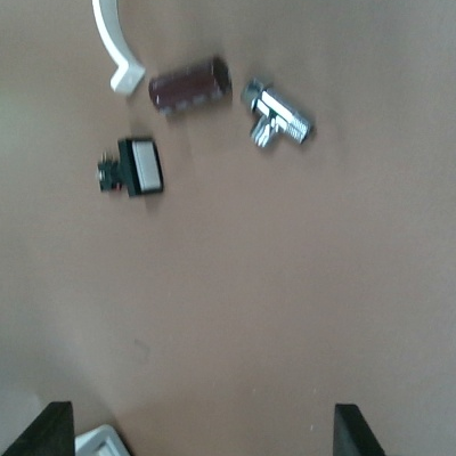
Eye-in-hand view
Operator: Which way should you move, and how far in each direction, so you point directly at the fitting at (x=276, y=111)?
Robot: Approximately 1.7 inches to the right and 6.2 inches up.
Operator: In the direction the fingers point, how far is the fitting at (x=276, y=111) ahead of the jaws?
Robot: Roughly 6.9 inches.
